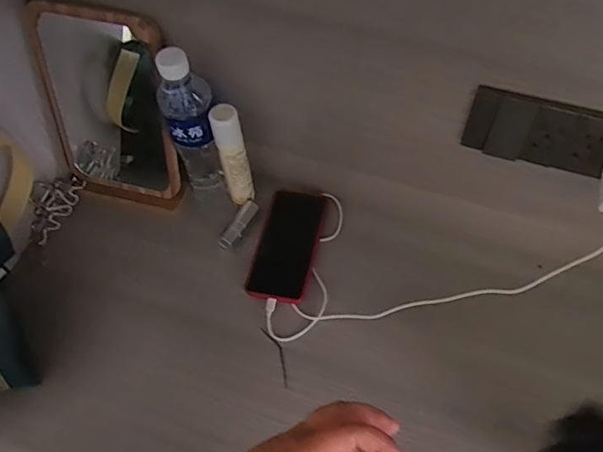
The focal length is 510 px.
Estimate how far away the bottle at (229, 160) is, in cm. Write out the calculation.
Edge pixels: (220, 103), (245, 203)
True span across the line of sight ≈ 13.3 cm
Apparent span = √((245 − 220)² + (203 − 103)²) = 103 px
Distance = focal length × true span ÷ apparent span = 510 × 13.3 ÷ 103 = 65.9 cm
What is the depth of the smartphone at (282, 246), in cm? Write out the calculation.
Edge pixels: (305, 192), (271, 298)
True span across the line of sight ≈ 14.8 cm
Apparent span = √((305 − 271)² + (298 − 192)²) = 111 px
Distance = focal length × true span ÷ apparent span = 510 × 14.8 ÷ 111 = 68.0 cm
